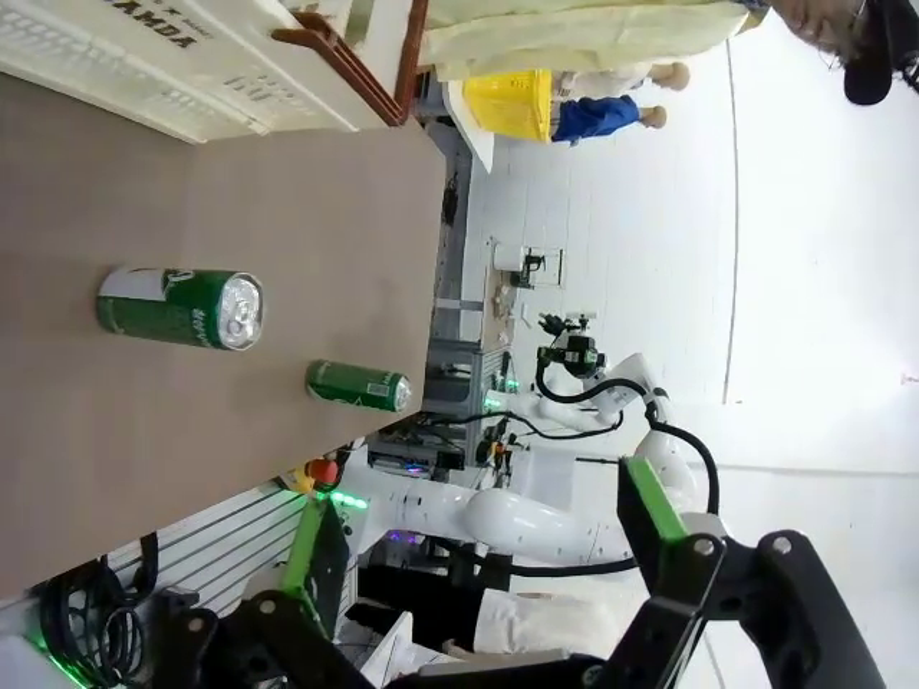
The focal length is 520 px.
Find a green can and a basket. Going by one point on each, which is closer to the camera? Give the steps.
Green can: at (346, 383), depth ≈ 65.1 cm
Basket: at (509, 104), depth ≈ 125.1 cm
Comparison: 65.1 < 125.1
Closer to the camera: green can
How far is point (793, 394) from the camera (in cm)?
404.9
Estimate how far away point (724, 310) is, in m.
4.19
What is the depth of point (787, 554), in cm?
9.4
